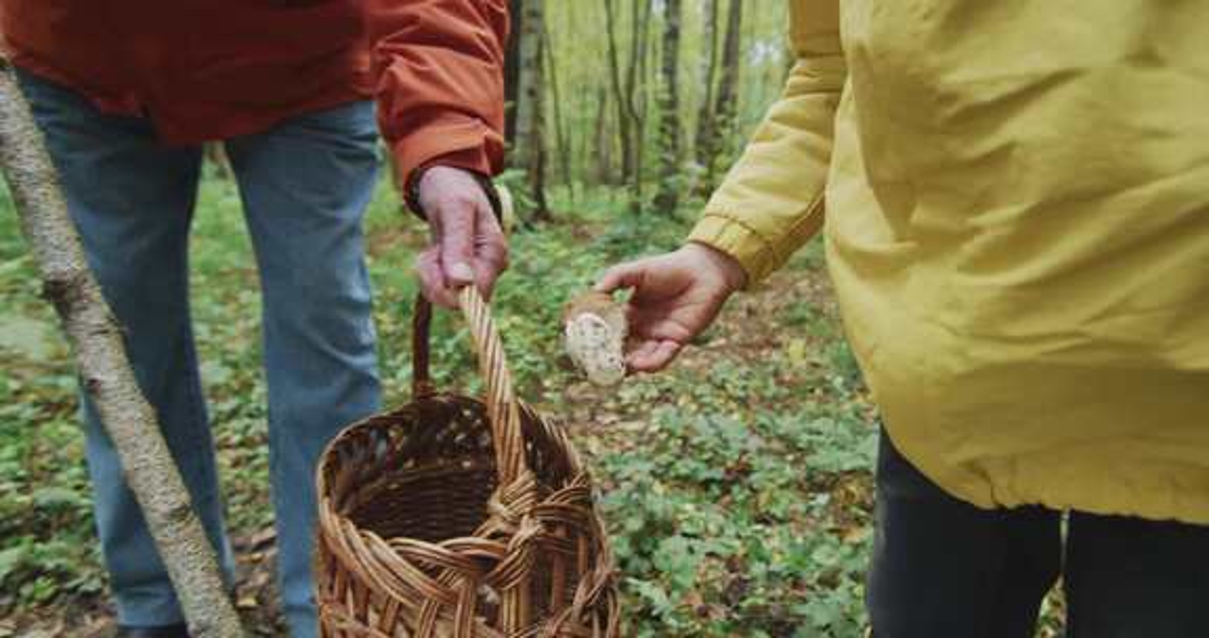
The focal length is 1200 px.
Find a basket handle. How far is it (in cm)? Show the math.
Location: (485, 368)
Opposite edges: (422, 294), (523, 469)
Apparent size = √((523 - 422)² + (469 - 294)²) = 202 px
Physical size ≈ 21.0 cm
Distance from the camera = focal length × physical size / apparent size = 1200 × 21.0 / 202 = 124.8 cm
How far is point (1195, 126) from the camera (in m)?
0.858
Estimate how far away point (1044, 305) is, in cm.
93.3
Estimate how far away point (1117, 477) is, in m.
0.961
